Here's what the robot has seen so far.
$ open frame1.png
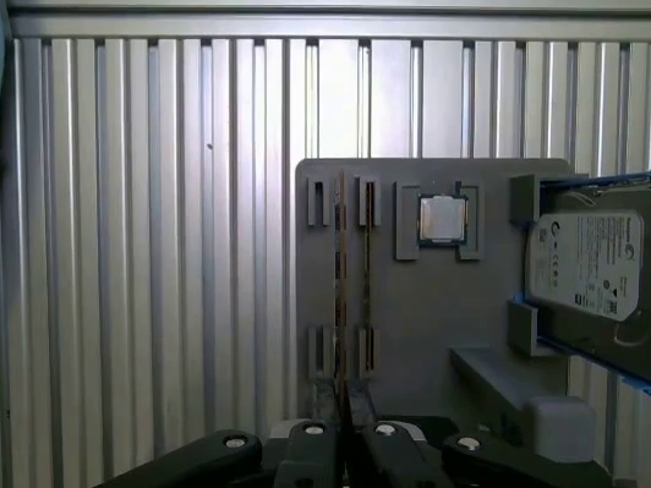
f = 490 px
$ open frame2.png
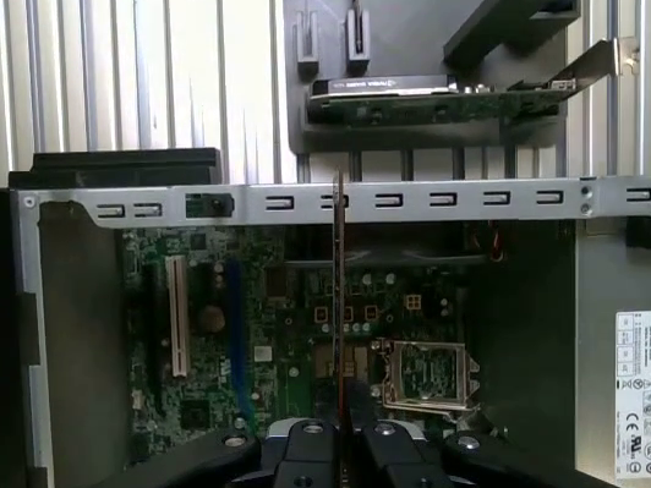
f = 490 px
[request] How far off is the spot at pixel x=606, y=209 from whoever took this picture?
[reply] About 203 mm.
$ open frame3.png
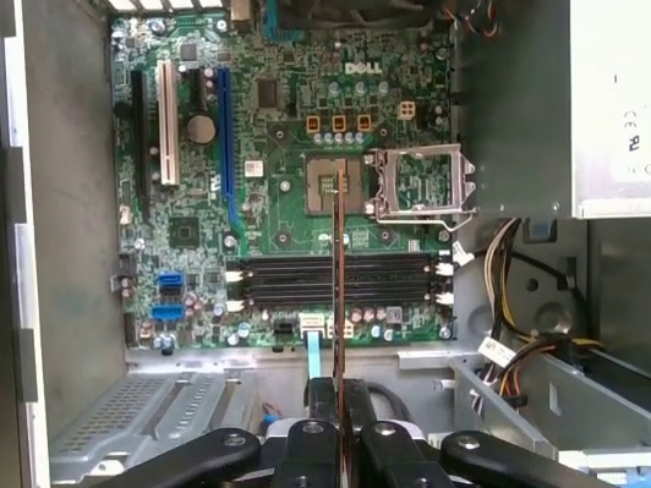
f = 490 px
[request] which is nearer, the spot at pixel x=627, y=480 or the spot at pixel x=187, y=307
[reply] The spot at pixel x=627, y=480.
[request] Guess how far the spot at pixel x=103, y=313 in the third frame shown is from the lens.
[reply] About 325 mm.
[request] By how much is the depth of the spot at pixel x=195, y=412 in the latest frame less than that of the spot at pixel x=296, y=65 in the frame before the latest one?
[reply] 66 mm.
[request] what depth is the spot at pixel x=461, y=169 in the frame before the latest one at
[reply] About 371 mm.
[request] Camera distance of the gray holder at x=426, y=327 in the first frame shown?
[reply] About 366 mm.
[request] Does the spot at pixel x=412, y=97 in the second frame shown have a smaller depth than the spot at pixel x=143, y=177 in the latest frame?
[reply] Yes.
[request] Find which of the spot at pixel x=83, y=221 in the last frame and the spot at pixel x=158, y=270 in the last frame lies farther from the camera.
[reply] The spot at pixel x=158, y=270 in the last frame.
